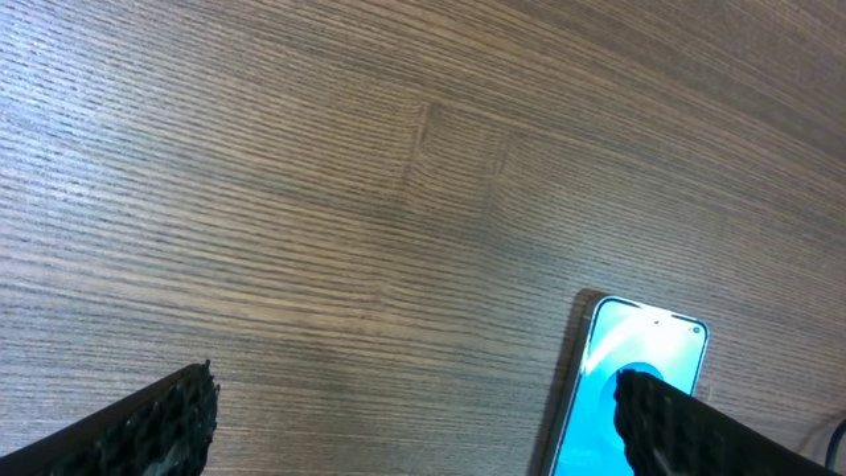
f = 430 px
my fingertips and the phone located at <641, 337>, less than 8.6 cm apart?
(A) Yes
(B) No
(B)
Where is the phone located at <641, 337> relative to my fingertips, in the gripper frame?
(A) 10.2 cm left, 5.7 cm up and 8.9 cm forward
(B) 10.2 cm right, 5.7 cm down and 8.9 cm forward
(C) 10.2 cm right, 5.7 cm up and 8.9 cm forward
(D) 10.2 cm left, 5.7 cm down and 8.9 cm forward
(B)
